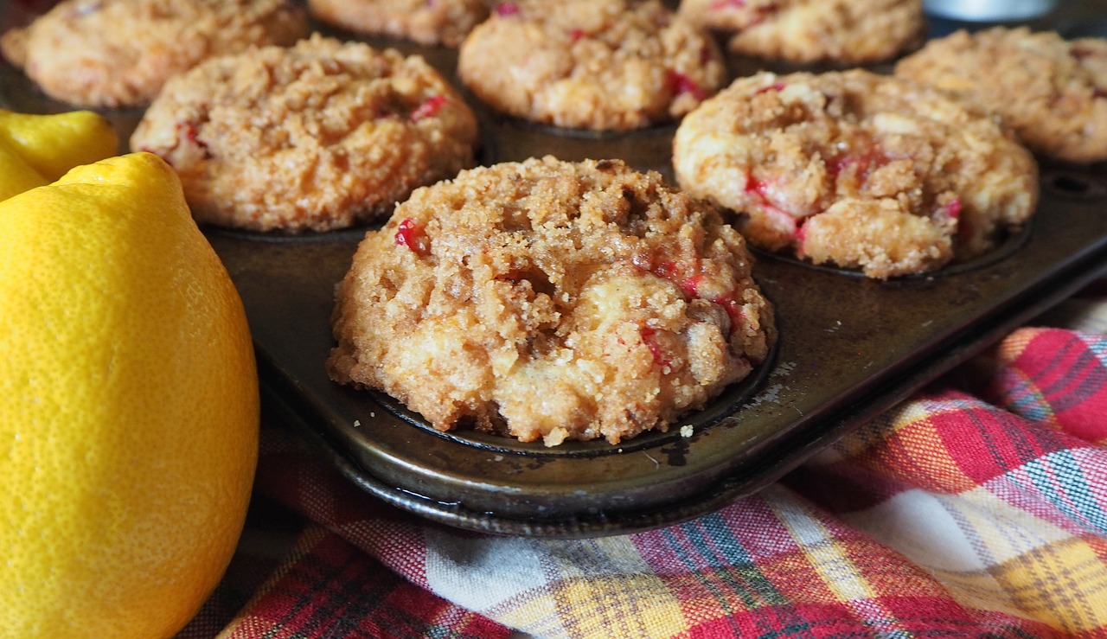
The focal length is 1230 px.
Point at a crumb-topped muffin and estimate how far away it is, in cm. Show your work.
Position in the image: (550, 303)
Edge pixels: (335, 310), (763, 300)
Size in pixels = sqrt((763 - 335)**2 + (310 - 300)**2) = 428 px
True size ~ 7.3 cm
Distance from the camera = focal length * true size / size in pixels = 1230 * 7.3 / 428 = 21.0 cm
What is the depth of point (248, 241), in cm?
25.5
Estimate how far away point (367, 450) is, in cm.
20.1
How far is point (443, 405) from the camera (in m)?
0.201
